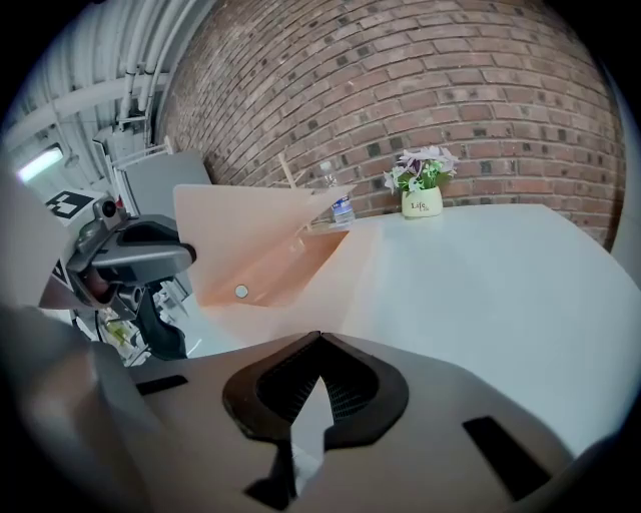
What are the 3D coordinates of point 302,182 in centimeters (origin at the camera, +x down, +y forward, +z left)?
(-32.9, 62.5, 7.7)

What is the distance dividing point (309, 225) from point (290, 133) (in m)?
0.40

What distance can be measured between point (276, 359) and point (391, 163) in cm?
57.5

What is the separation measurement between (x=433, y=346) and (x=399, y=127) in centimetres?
56.4

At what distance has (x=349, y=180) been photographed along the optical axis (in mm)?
531

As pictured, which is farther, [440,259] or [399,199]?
[399,199]

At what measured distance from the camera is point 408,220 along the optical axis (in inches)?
15.89

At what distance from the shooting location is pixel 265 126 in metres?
0.54

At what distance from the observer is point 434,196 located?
1.134 ft

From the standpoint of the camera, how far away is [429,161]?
0.29 metres

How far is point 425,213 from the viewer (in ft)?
1.22

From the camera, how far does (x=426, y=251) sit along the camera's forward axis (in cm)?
26.1

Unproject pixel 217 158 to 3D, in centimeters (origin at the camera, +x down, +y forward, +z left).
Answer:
(-65.0, 77.8, 67.5)

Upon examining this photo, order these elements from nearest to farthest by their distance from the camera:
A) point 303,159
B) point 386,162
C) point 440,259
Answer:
point 440,259 → point 386,162 → point 303,159

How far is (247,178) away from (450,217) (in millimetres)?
944

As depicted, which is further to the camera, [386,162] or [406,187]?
[386,162]

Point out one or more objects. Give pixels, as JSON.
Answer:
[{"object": "round stud", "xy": [240, 292]}]

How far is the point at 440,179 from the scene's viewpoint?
33.3cm
